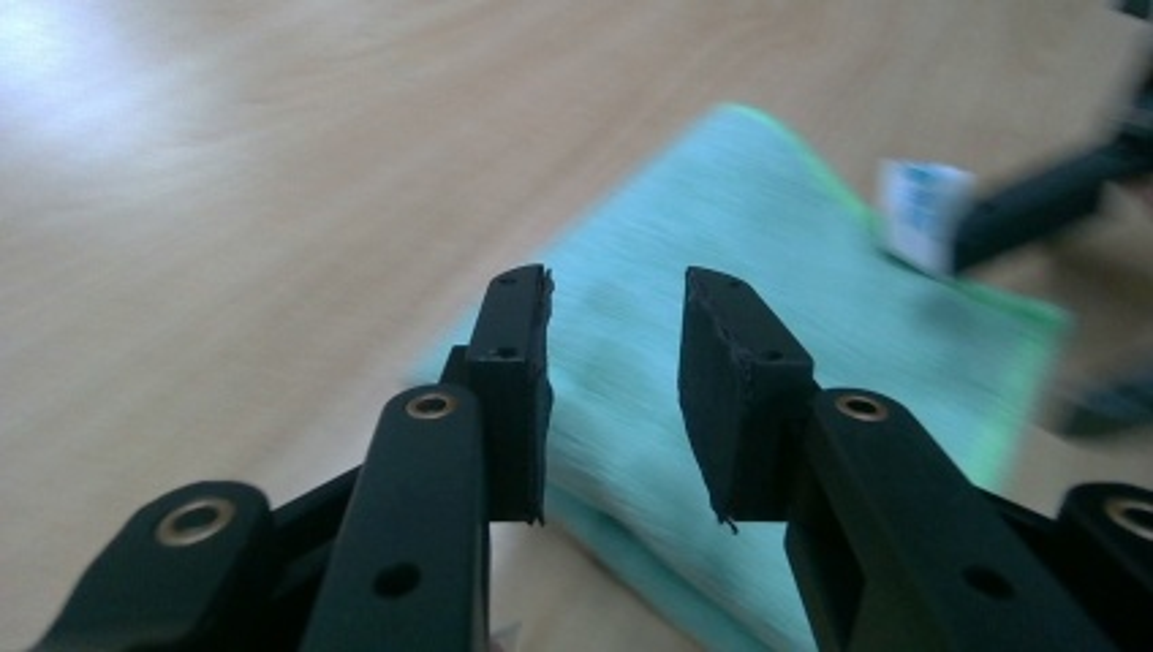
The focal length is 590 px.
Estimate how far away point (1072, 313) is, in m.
0.193
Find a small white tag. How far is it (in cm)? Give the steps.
Position in the image: (925, 188)
Edges: (907, 258), (931, 163)
Size in pixels = √((931 - 907)² + (258 - 163)²) = 98 px
Physical size ≈ 2.5 cm
Distance = focal length · physical size / size in pixels = 590 · 2.5 / 98 = 15.1 cm
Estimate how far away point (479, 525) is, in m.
0.056
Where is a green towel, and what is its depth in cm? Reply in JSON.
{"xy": [906, 340], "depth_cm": 17.1}
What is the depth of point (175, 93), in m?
0.200
